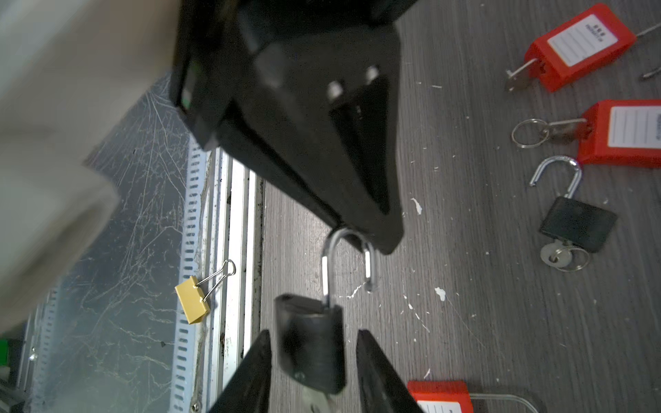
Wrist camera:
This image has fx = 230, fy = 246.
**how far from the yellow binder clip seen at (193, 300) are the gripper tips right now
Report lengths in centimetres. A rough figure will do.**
26 centimetres

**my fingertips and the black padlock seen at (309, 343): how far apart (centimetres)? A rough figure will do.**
1 centimetre

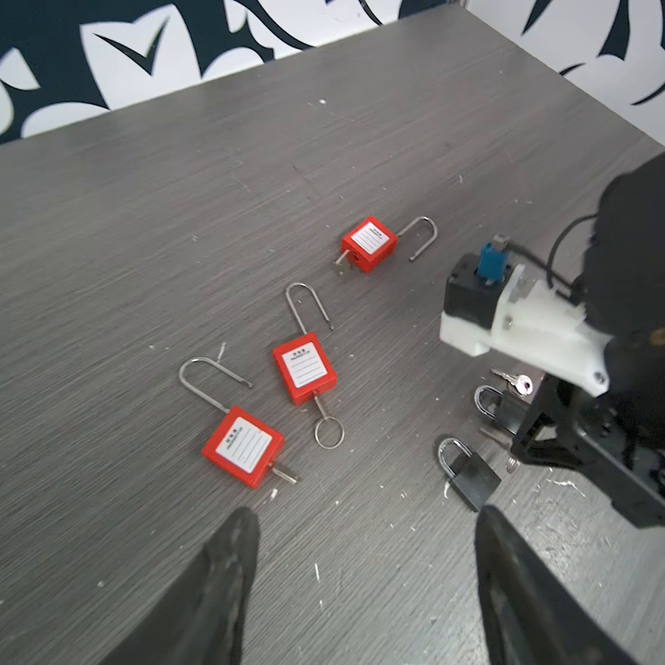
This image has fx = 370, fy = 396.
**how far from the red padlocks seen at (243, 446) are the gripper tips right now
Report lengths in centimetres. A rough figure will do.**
20 centimetres

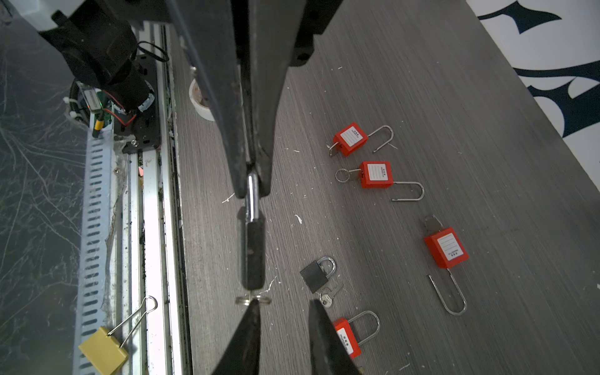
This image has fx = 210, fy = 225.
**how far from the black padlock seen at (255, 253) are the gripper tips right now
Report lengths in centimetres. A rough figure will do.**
3 centimetres

